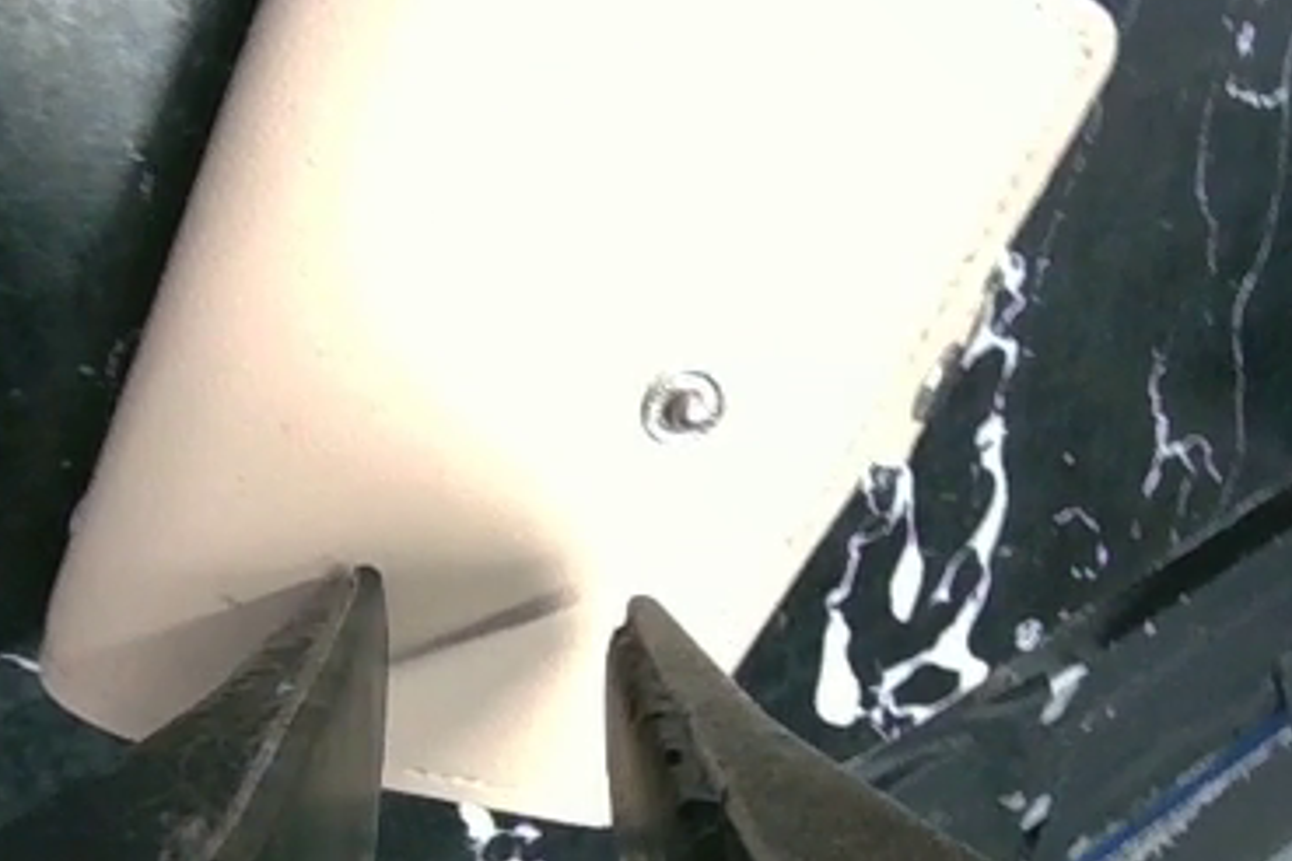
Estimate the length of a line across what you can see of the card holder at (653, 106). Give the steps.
Real size: about 7.5 cm
Edges: (211, 141), (865, 468)
Apparent size = sqrt((865 - 211)^2 + (468 - 141)^2) = 731 px
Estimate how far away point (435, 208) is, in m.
0.137
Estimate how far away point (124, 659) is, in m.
0.153
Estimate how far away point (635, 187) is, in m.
0.140
